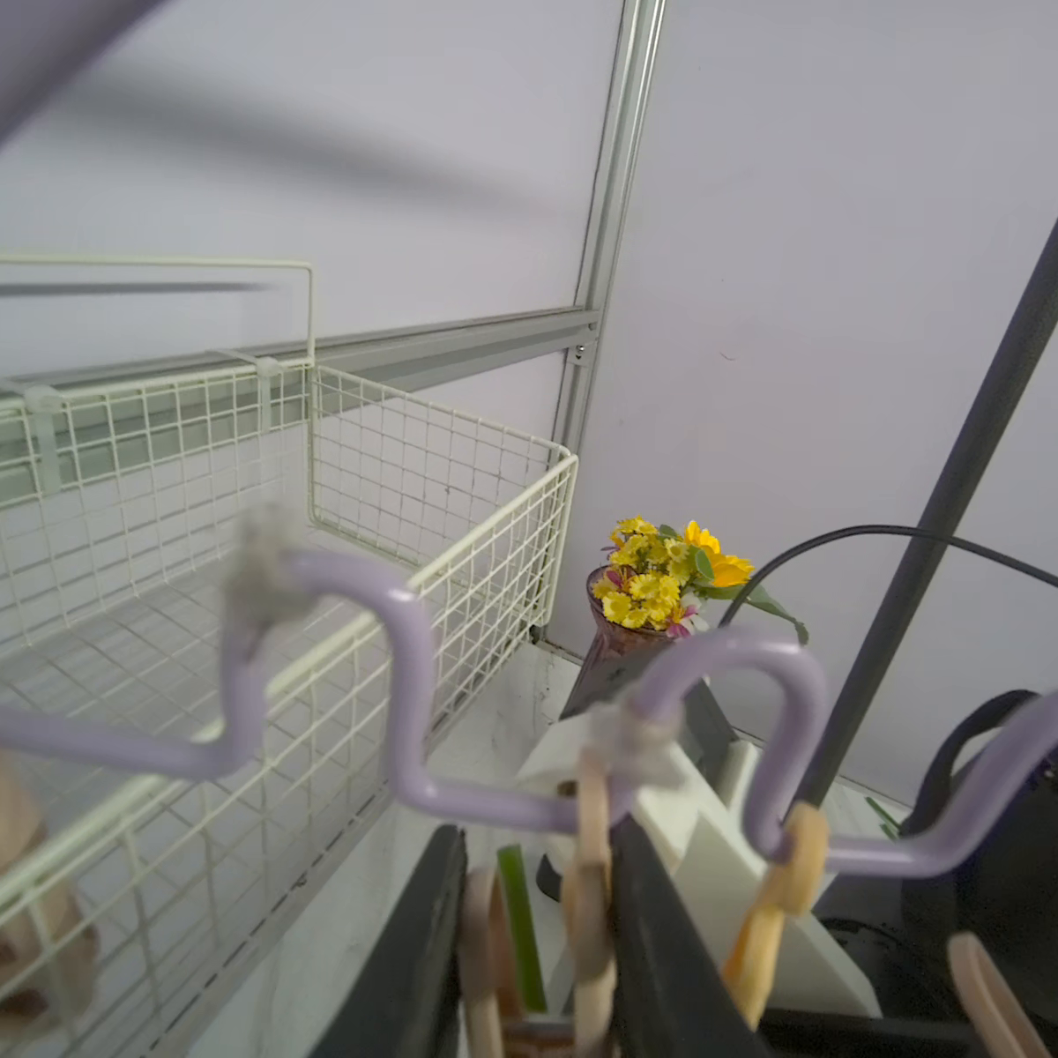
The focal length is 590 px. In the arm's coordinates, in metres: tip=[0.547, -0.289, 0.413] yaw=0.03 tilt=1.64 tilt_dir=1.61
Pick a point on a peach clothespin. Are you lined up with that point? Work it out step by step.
Peach clothespin: at (592, 878)
Where the gripper would land if it went straight down: (544, 857)
Error right in the picture ≈ 0.007 m
Error up in the picture ≈ -0.008 m
Picture right, in the arm's axes = (cos(yaw), sin(yaw)) = (cos(0.03), sin(0.03)) = (1.000, 0.030)
Picture up, in the arm's axes = (-sin(yaw), cos(yaw)) = (-0.030, 1.000)
Move = error right × picture right + error up × picture up = 0.007 × (1.000, 0.030) + (-0.008) × (-0.030, 1.000) = (0.007, -0.008) m
Goal = tip + move = (0.547, -0.289) + (0.007, -0.008) = (0.554, -0.297) m
Distance to move = √(0.007² + (-0.008)²) = 0.011 m
Lined up (within 0.02 m)? 0.011 < 0.02, so yes
